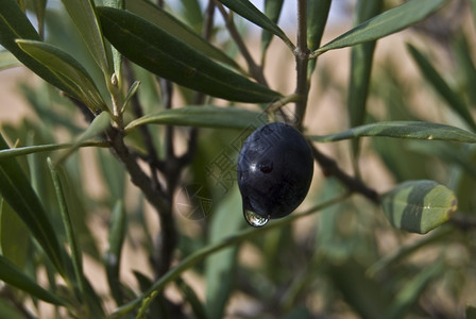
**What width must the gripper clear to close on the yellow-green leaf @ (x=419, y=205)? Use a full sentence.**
The true width of the yellow-green leaf @ (x=419, y=205) is 1.2 cm.

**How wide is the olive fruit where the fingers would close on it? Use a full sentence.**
To fit around the olive fruit, the fingers should spread 1.5 cm.

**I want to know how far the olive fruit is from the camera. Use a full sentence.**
The camera's distance to the olive fruit comes out to 20.0 cm.

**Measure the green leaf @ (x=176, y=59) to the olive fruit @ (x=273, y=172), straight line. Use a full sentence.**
Going straight from the green leaf @ (x=176, y=59) to the olive fruit @ (x=273, y=172) covers 3.1 cm.

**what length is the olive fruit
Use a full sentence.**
From one end to the other, the olive fruit is roughly 2.1 cm.

